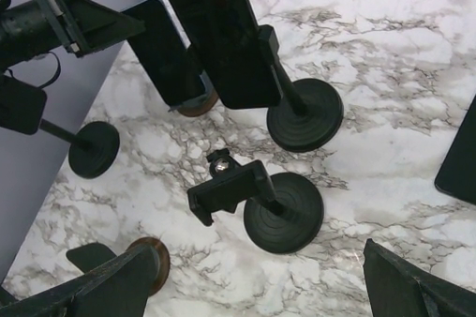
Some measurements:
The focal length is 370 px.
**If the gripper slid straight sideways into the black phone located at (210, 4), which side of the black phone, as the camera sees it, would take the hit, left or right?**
right

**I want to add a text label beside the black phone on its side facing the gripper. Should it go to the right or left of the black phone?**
right

